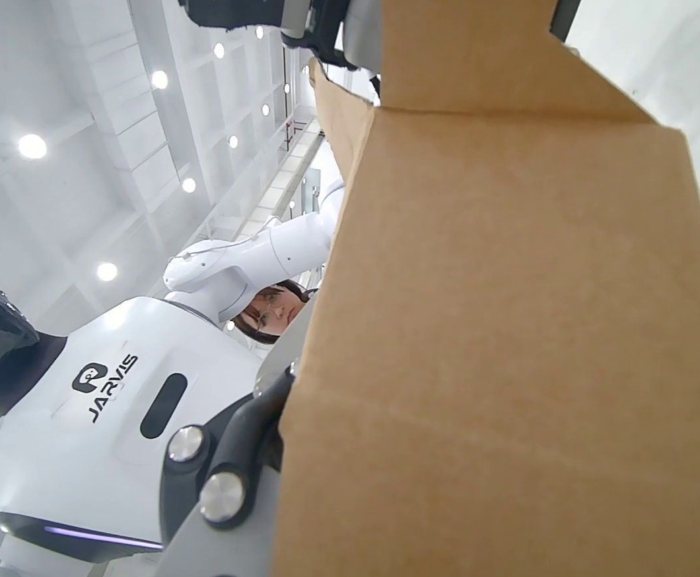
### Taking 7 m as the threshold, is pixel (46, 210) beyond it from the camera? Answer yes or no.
No.

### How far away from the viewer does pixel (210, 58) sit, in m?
Approx. 4.189 m.

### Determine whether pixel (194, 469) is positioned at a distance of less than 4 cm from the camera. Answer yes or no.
No.

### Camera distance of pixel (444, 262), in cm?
Approx. 6.5 cm.

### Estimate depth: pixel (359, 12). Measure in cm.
Approx. 12.7 cm.

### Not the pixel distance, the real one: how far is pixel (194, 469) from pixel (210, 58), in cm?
Approx. 556.3 cm.

